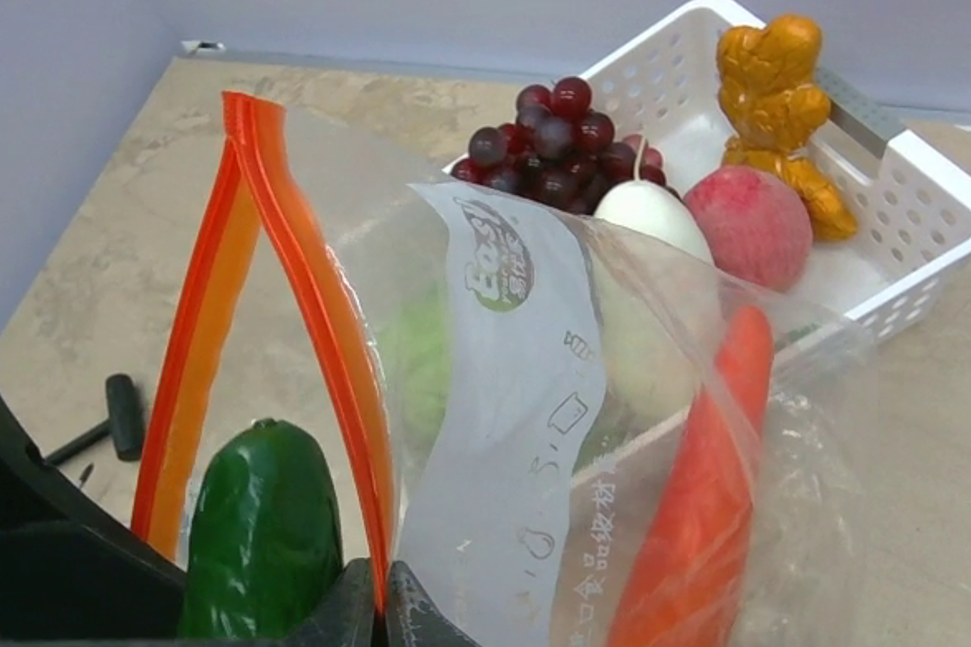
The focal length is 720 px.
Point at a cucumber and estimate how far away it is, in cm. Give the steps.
Pixel: (267, 541)
Edge pixels: (193, 524), (339, 543)
Size in the image = √((339 − 193)² + (543 − 524)²) = 147 px
Physical size ≈ 2.8 cm
Depth = focal length × physical size ÷ size in the image = 720 × 2.8 ÷ 147 = 13.7 cm
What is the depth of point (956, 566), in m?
0.33
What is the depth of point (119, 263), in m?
0.66
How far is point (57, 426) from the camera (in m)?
0.61
